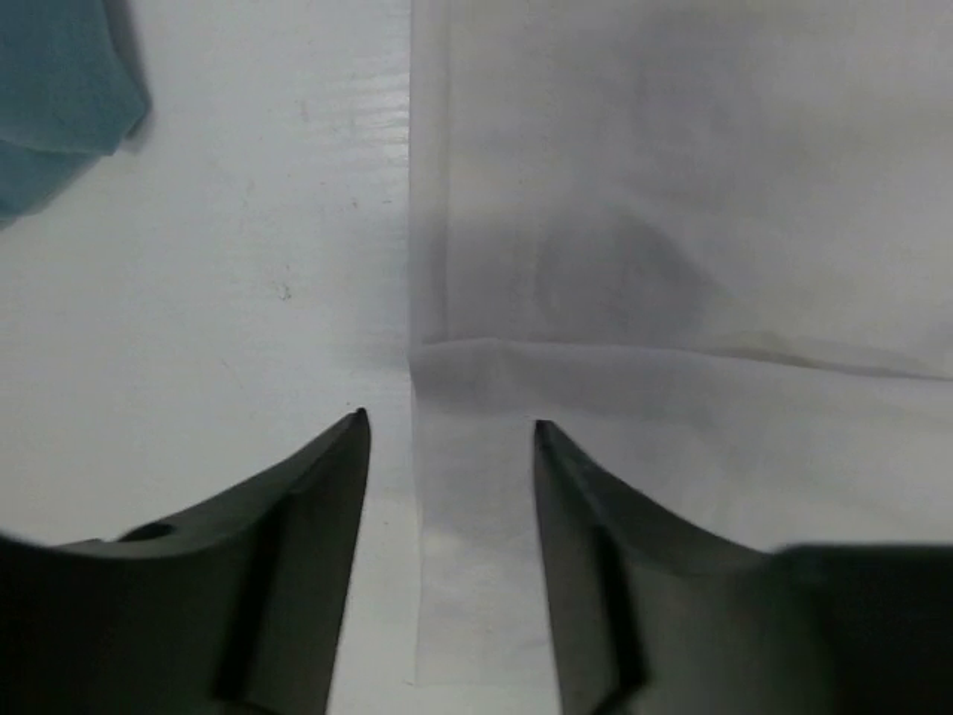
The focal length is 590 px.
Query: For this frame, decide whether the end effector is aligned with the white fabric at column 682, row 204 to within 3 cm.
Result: No
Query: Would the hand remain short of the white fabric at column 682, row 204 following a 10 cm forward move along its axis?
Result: No
